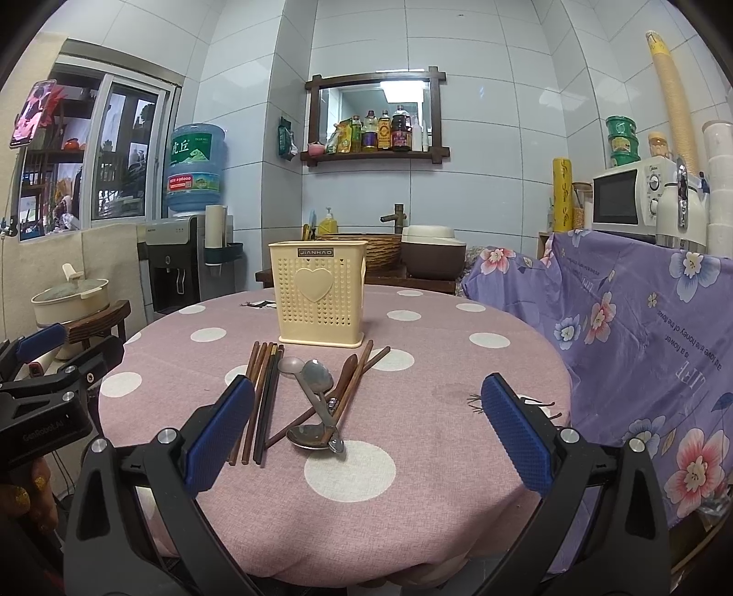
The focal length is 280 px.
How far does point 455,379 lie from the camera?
1.062 feet

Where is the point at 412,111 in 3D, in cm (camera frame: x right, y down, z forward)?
(24.0, -97.1, 124.3)

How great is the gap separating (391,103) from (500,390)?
1.577 m

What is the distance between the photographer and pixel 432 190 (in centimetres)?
132.0

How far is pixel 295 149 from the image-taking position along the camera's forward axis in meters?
1.178

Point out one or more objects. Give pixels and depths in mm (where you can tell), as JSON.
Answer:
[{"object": "microwave", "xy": [626, 199]}, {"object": "sink counter", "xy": [416, 284]}, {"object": "cream perforated utensil holder", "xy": [318, 295], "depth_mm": 403}, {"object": "round pink dotted table", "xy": [435, 482], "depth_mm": 173}, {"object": "purple floral cloth", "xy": [641, 344]}, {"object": "wooden spoon", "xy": [347, 374], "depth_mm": 312}]

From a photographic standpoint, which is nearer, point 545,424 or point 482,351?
point 545,424

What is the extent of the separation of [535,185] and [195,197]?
5.253 feet

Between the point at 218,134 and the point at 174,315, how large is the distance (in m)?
0.871

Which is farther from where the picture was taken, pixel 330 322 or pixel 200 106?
pixel 200 106

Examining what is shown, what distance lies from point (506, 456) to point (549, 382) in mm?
159

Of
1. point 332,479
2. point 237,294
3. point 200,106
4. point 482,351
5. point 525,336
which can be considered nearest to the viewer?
point 332,479

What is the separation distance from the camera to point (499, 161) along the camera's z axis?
120.5cm

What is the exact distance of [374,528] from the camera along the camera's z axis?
134 mm

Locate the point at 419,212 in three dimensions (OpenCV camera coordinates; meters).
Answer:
(0.261, -0.418, 1.360)

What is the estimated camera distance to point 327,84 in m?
1.238

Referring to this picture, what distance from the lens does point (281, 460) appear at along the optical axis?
0.194 meters

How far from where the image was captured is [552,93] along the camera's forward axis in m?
1.009
